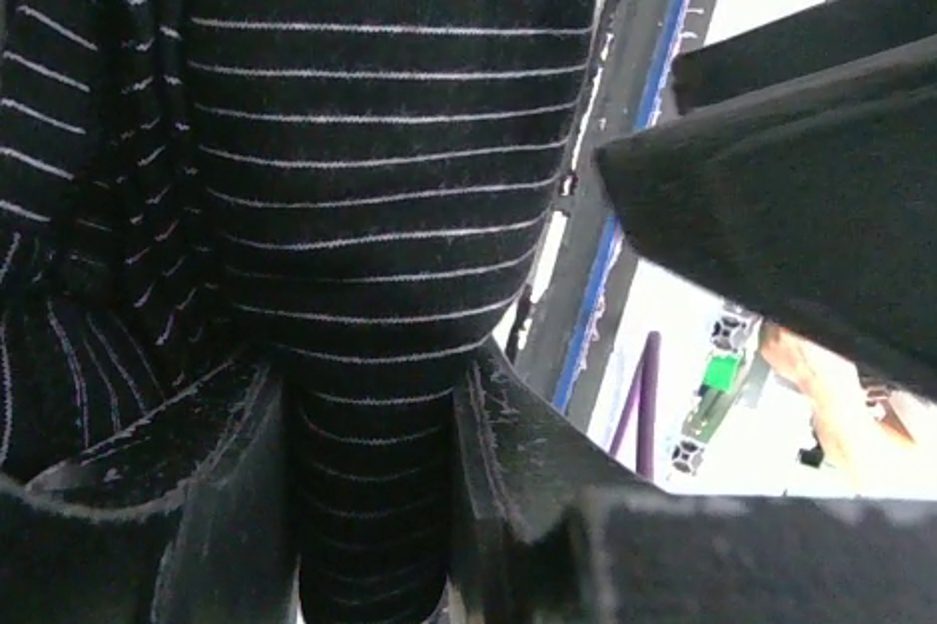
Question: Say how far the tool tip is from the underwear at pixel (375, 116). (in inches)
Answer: Something like 2.4 in.

